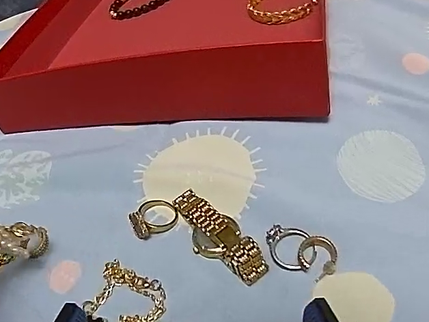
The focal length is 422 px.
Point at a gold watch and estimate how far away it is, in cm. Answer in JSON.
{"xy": [226, 235], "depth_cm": 19.4}
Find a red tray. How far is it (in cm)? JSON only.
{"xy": [158, 88], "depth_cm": 23.2}
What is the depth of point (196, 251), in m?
0.194
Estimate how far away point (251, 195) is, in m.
0.206
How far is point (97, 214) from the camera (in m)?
0.222
